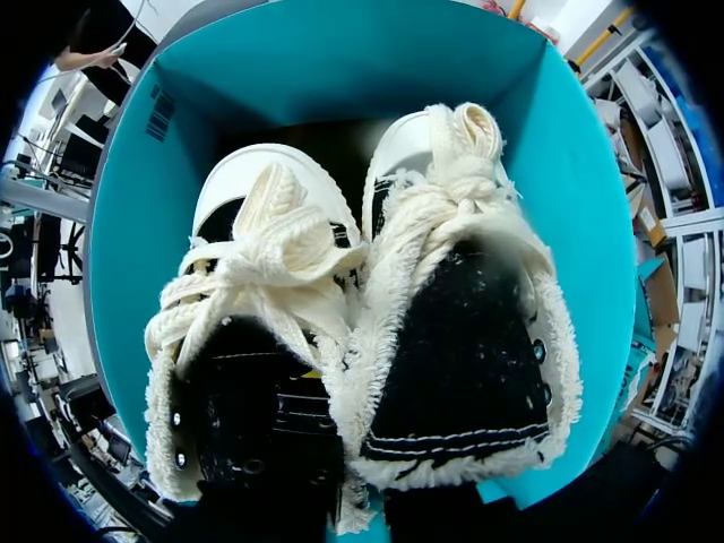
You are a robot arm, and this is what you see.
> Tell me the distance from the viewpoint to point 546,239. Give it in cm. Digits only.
13.3
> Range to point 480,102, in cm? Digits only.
16.5
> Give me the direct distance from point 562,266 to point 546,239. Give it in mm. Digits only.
24
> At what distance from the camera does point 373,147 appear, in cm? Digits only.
20.7
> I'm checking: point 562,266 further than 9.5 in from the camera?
No.
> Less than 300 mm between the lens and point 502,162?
Yes.
